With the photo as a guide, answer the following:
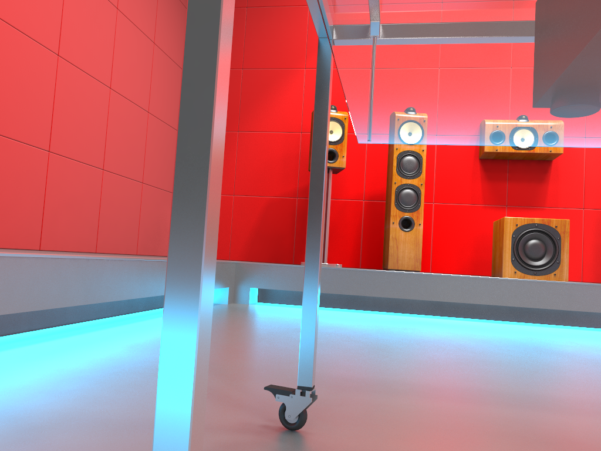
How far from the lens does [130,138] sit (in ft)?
11.2

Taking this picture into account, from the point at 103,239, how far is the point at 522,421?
2.72 m

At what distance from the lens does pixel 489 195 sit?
12.1 feet

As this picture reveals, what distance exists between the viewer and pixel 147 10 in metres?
3.57

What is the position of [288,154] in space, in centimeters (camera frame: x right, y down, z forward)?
(-9, -54, 396)

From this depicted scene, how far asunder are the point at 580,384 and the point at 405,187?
2.00m

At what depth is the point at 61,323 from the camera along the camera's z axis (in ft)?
6.01

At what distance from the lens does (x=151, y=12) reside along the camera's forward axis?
11.9 feet

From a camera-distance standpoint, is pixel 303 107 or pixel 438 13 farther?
pixel 303 107

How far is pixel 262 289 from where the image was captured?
10.9ft

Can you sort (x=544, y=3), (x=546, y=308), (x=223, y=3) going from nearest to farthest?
1. (x=223, y=3)
2. (x=544, y=3)
3. (x=546, y=308)

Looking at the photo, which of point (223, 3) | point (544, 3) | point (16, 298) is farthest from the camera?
point (16, 298)

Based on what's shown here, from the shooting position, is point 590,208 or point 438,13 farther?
point 590,208

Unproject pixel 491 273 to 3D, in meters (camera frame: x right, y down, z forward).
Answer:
(1.24, 0.31, 3.38)

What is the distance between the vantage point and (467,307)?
3084 mm

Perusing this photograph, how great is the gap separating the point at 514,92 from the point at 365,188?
3.27 m

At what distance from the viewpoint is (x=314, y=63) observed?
398 cm

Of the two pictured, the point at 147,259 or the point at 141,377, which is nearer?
the point at 141,377

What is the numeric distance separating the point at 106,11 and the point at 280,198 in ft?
5.56

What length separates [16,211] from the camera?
243cm

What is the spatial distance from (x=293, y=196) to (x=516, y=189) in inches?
62.5

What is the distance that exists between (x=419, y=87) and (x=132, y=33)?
128 inches

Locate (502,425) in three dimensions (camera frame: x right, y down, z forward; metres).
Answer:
(0.37, 0.36, 0.95)
